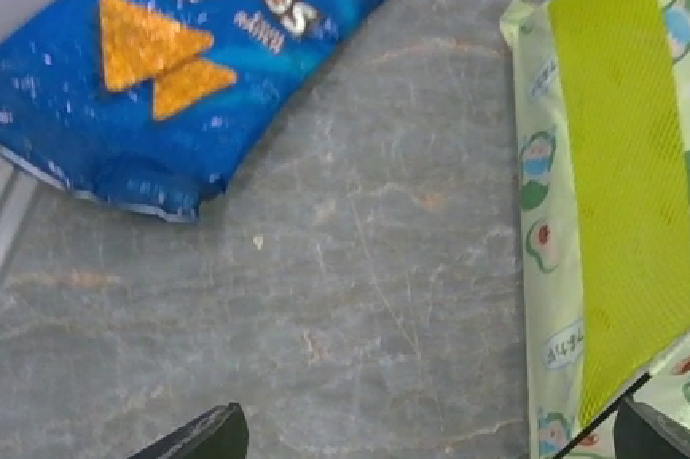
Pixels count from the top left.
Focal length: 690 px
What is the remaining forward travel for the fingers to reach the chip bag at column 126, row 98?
334mm.
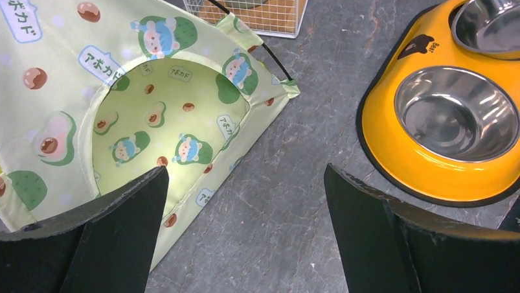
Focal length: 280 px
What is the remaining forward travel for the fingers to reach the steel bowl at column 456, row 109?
192mm.
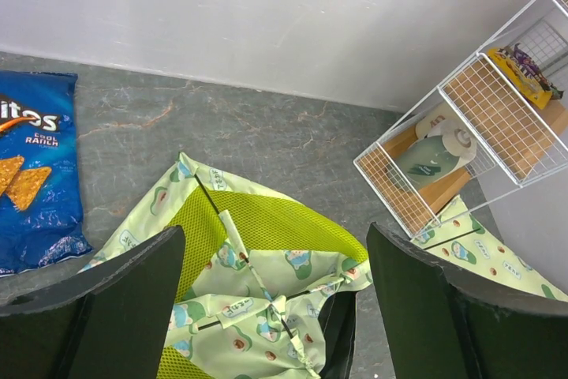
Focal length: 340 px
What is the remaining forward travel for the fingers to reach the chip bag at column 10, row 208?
163mm.
